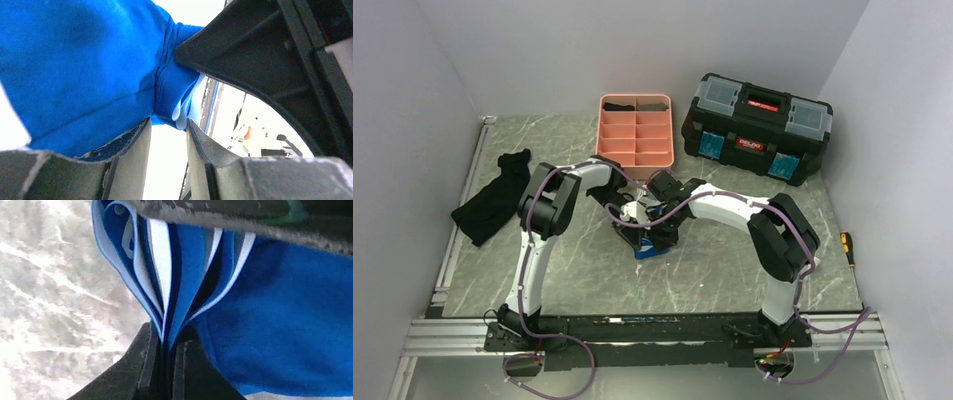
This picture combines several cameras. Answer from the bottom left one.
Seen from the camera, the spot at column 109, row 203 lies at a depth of 12.4 cm.
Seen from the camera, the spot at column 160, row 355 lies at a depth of 11.5 cm.
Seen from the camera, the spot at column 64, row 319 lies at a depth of 18.8 cm.
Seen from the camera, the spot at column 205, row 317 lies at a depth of 15.0 cm.
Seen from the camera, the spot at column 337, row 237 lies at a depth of 7.1 cm.
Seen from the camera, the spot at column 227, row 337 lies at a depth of 15.9 cm.
